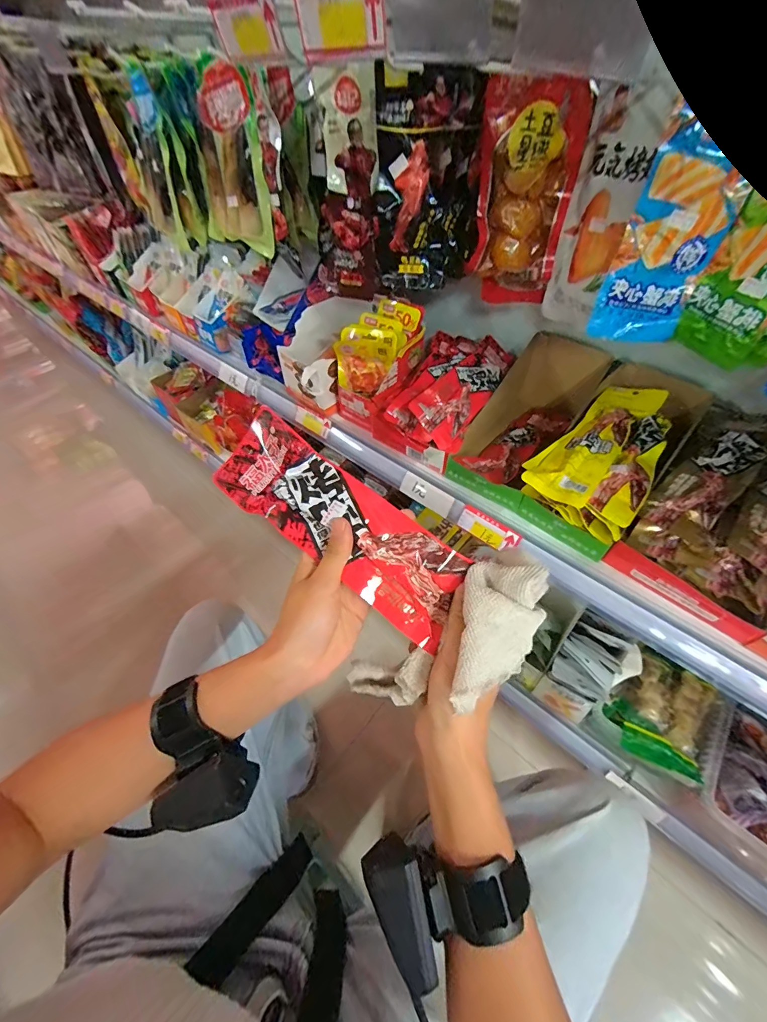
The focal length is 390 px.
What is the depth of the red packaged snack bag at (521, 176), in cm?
46.3
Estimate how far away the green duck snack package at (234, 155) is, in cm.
55.6
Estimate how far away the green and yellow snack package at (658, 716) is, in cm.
60.1
